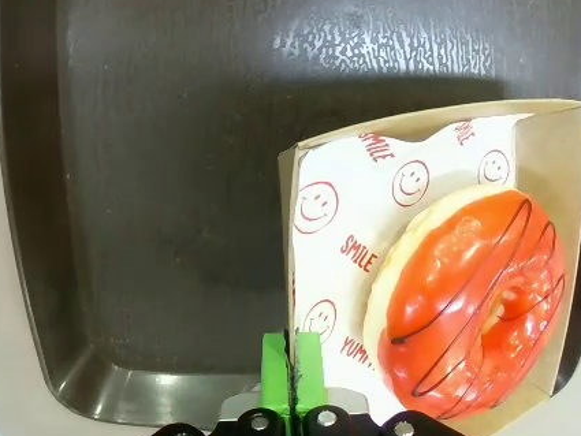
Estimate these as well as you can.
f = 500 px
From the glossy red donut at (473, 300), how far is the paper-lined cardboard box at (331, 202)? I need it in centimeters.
6.1 cm
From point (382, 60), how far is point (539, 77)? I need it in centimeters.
7.7 cm
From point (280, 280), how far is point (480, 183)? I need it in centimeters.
10.4 cm
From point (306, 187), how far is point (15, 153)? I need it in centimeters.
12.8 cm
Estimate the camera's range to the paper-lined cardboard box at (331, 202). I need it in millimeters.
149 mm
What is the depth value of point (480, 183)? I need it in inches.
7.0 in
